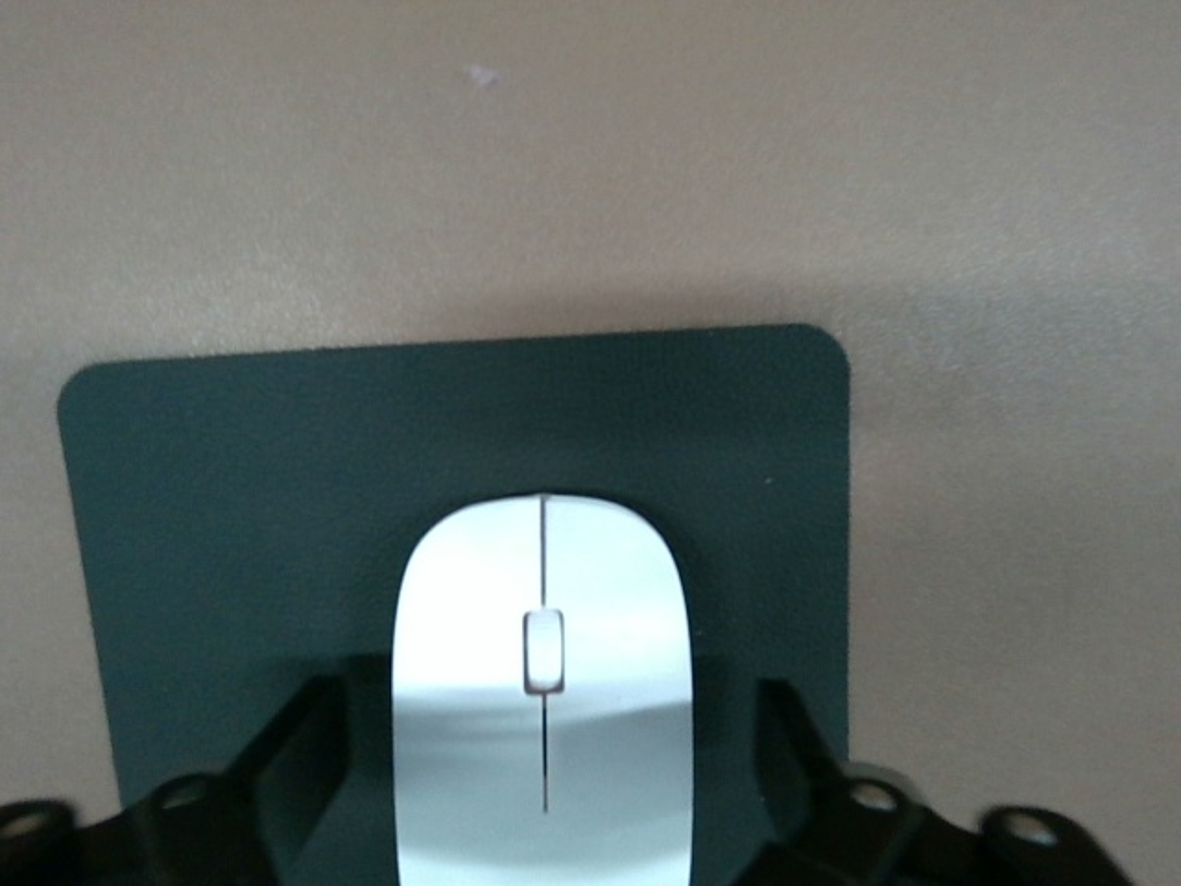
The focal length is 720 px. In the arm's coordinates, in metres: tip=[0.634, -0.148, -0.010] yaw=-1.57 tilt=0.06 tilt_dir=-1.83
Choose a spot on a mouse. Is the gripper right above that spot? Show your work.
Mouse: pixel (539, 694)
Spot straight below the gripper: (551, 721)
Error right in the image ≈ -0.001 m
Error up in the image ≈ 0.020 m
Image right, in the arm's axes = (cos(yaw), sin(yaw)) = (cos(-1.57), sin(-1.57)) = (0.001, -1.000)
Image up, in the arm's axes = (-sin(yaw), cos(yaw)) = (1.000, 0.001)
Move = error right × image right + error up × image up = -0.001 × (0.001, -1.000) + 0.020 × (1.000, 0.001) = (0.020, 0.001) m
Target = tip + move = (0.634, -0.148) + (0.020, 0.001) = (0.654, -0.147) m
Distance to move = √(0.020² + 0.001²) = 0.02002 m
Lined up (within 0.02 m)? 0.02002 ≥ 0.02, so no
